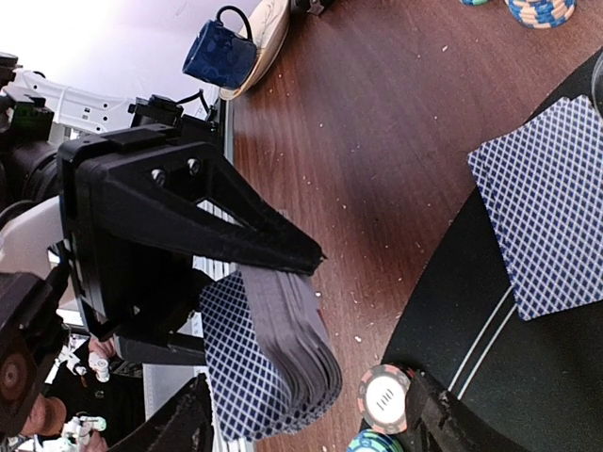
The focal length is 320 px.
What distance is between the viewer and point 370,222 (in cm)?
20.2

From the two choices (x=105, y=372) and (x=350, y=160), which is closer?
(x=350, y=160)

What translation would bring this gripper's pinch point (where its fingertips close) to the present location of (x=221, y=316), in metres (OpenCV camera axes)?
(-0.038, -0.015, 0.038)

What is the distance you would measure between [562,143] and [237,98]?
453 mm

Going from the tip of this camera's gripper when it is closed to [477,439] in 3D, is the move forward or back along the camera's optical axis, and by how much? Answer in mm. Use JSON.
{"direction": "back", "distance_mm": 39}

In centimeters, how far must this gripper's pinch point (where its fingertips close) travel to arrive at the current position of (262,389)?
1.6

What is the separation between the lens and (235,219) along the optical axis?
140mm

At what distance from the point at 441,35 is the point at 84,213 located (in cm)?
22.6

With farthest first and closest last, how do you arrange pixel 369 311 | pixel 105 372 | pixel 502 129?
pixel 105 372 → pixel 369 311 → pixel 502 129

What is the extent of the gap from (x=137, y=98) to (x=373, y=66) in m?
0.342

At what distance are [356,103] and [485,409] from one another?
0.727ft

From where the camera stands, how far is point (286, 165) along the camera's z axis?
0.301 m

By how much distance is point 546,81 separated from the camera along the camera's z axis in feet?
0.386

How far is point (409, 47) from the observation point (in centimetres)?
20.0

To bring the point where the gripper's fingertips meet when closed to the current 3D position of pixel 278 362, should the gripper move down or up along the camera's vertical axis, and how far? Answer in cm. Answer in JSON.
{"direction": "up", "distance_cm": 1.9}

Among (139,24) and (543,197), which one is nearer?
(543,197)

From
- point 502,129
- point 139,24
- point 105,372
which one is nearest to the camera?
point 502,129

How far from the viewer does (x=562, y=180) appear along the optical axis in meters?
0.106

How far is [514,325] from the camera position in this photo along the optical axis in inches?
4.50

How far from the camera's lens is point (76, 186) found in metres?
0.094

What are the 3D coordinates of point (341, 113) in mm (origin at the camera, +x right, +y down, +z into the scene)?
(29, -90, 250)

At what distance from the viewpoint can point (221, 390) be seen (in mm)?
101

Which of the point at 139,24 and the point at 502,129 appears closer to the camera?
the point at 502,129

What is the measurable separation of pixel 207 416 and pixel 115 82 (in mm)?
712

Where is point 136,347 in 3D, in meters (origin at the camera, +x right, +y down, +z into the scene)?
(-0.075, 0.054, 0.119)

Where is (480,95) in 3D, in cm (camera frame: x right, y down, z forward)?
(9.7, -7.1, 15.0)

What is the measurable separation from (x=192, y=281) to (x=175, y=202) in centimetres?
7.9
